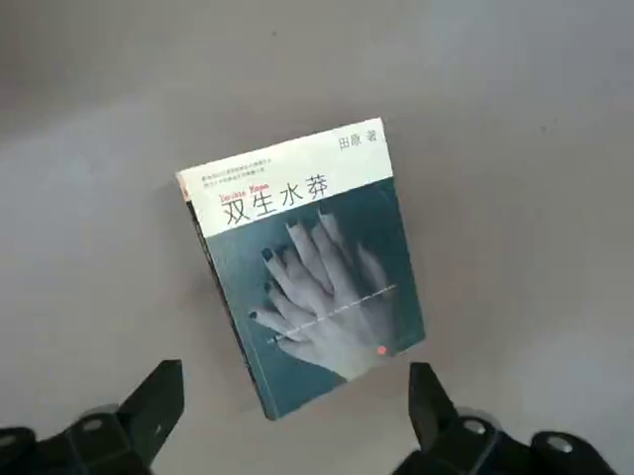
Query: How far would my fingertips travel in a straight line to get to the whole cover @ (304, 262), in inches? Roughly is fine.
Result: 6 in
